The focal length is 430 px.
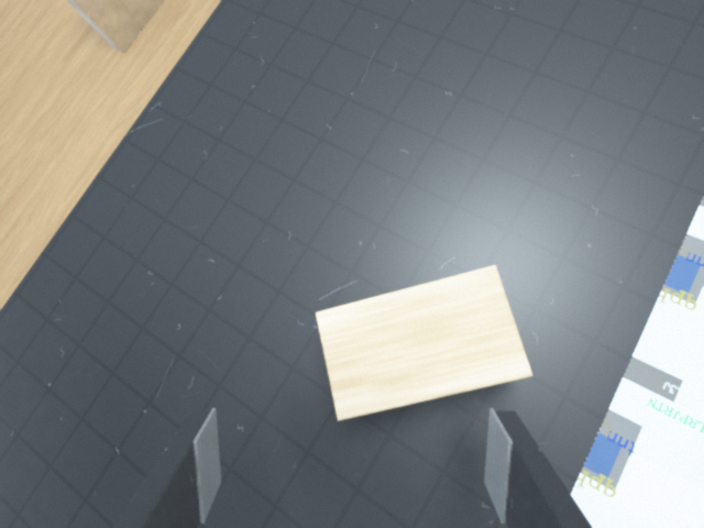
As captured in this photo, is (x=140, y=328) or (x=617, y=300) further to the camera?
(x=140, y=328)

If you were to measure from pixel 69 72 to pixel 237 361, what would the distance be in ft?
5.692

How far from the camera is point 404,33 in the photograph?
20.0cm

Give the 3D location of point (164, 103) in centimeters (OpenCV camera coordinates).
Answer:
(-9.5, -8.1, 21.7)

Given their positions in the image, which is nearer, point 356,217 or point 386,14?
point 356,217

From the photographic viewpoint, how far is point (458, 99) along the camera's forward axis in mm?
187

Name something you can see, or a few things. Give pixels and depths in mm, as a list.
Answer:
- block (421, 343): 135 mm

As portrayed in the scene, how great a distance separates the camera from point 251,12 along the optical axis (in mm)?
220

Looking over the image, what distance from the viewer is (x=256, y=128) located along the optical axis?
0.203 meters

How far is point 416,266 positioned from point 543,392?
0.065 m

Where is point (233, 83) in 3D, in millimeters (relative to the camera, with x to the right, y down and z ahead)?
(-58, -89, 212)

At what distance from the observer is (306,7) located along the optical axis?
21.4cm

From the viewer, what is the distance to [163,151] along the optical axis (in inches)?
8.27

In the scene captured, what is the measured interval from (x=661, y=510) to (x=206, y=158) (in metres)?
0.223

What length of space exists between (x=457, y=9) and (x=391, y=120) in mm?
62

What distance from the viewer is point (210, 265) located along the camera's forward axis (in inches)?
7.49

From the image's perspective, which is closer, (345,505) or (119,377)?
(345,505)

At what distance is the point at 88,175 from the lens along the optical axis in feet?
4.427
